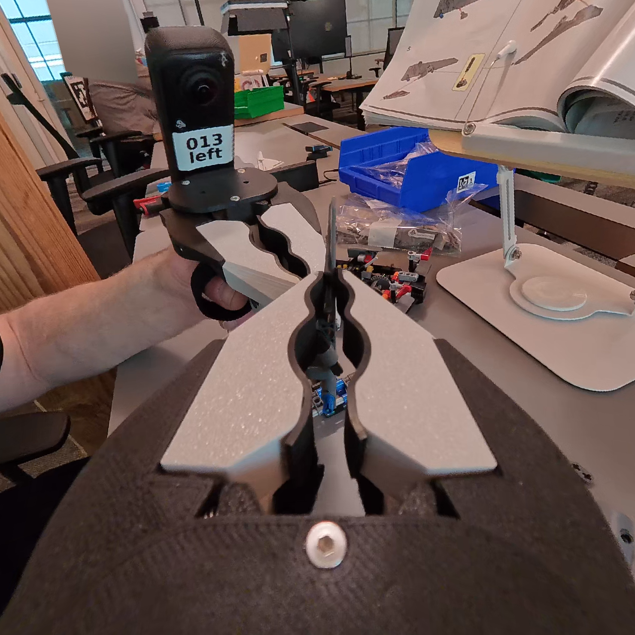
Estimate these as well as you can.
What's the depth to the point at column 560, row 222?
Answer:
51.1 centimetres
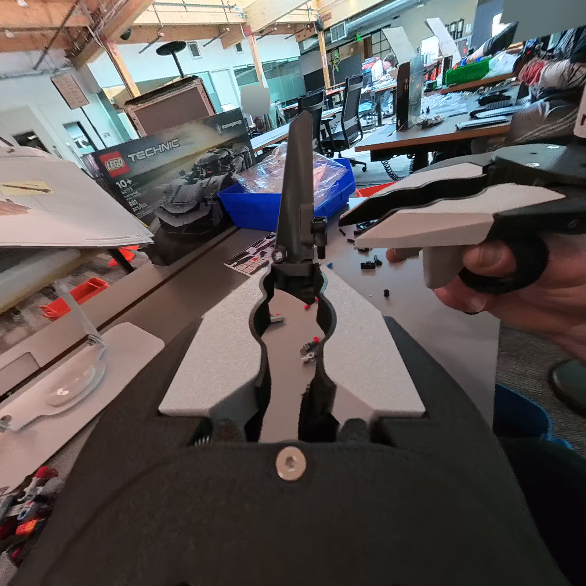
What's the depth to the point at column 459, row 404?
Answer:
6.4 centimetres
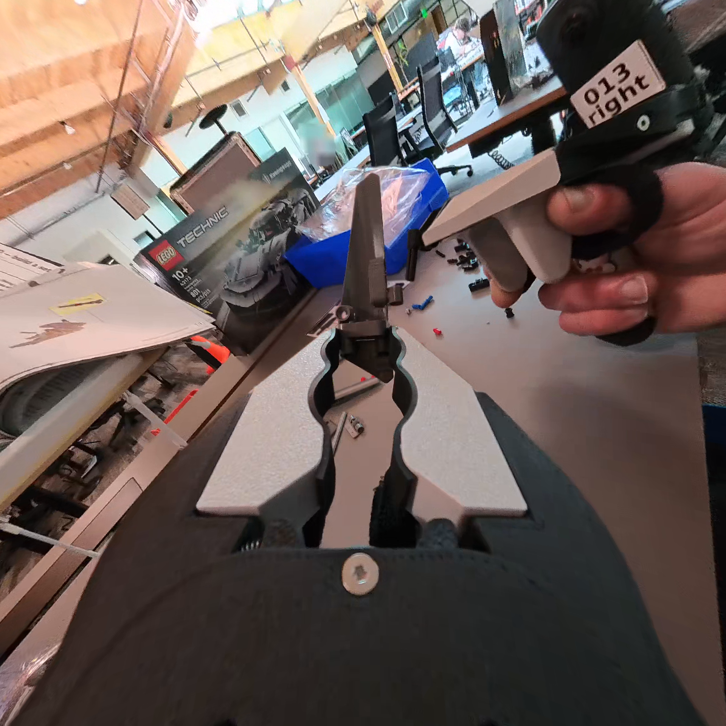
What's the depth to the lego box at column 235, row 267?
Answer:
62.0 centimetres
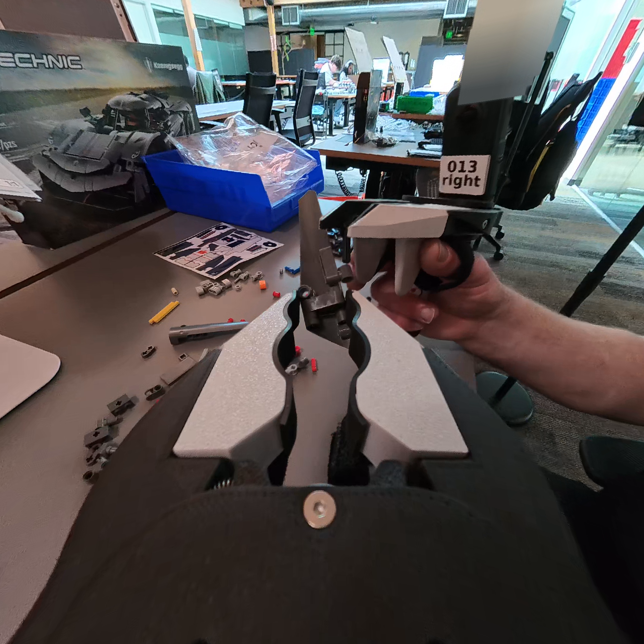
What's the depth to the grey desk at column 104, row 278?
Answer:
39.0 centimetres
